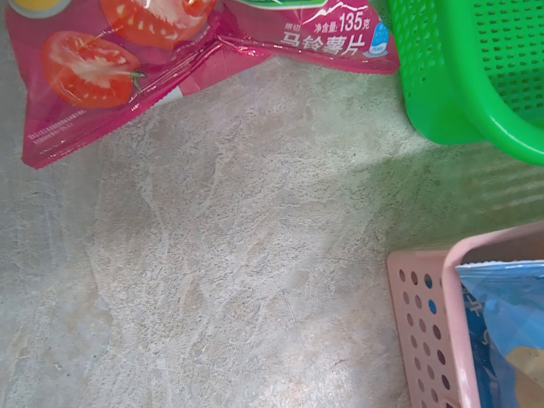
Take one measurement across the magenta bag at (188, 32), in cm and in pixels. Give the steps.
Real size ≈ 16.7 cm
Opposite edges: (15, 53), (374, 11)
Size in the image = √((374 - 15)² + (53 - 11)²) = 361 px
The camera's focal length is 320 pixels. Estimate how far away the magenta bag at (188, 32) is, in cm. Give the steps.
Depth = focal length × real size / size in the image = 320 × 16.7 / 361 = 14.8 cm
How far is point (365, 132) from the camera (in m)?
0.24
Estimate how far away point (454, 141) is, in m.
0.22
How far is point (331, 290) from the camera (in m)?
0.24
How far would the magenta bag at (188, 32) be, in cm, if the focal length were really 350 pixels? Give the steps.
Depth = focal length × real size / size in the image = 350 × 16.7 / 361 = 16.2 cm
